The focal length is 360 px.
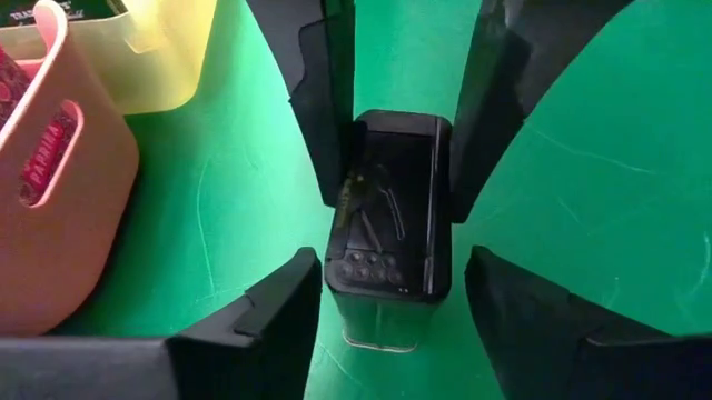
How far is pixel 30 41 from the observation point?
0.580ft

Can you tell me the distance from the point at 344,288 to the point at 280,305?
2.2cm

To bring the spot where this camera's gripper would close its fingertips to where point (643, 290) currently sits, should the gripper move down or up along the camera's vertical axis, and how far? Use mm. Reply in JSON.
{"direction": "down", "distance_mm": 20}

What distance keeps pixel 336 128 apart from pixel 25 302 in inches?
5.52

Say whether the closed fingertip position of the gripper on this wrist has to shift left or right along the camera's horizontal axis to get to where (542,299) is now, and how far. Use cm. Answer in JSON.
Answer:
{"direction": "right", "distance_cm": 2.6}

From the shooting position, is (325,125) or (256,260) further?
(256,260)

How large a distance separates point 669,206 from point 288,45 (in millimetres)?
204

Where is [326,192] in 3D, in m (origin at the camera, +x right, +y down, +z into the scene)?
(-0.009, -0.003, 0.104)

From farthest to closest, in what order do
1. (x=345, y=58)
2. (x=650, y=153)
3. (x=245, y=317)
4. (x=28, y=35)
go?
(x=650, y=153), (x=28, y=35), (x=345, y=58), (x=245, y=317)

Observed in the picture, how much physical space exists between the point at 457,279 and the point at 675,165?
0.138 metres

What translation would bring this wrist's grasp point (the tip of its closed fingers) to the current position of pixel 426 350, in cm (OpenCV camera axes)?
(1.8, 4.4, 4.3)

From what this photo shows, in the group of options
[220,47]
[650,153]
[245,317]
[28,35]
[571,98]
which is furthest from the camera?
[220,47]

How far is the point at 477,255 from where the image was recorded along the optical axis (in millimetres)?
98

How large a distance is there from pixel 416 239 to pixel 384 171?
0.021 metres

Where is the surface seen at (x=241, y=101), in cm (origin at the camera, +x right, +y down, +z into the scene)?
(-7.6, -6.6, 23.3)

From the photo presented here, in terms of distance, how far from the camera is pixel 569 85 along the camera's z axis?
0.732 ft

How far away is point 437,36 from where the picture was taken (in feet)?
0.831

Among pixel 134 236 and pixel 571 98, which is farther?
pixel 571 98

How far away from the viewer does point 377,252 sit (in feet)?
0.296

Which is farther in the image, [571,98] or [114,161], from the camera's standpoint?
[571,98]

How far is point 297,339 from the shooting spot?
0.078m

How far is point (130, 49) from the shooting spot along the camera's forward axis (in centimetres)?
19.4

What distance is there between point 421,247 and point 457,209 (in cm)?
1.8

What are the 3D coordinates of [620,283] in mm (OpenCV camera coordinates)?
(118, 37, 162)

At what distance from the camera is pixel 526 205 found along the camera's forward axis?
18.4 centimetres

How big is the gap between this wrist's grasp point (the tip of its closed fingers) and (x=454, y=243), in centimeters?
7.6

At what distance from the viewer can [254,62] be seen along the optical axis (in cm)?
25.0
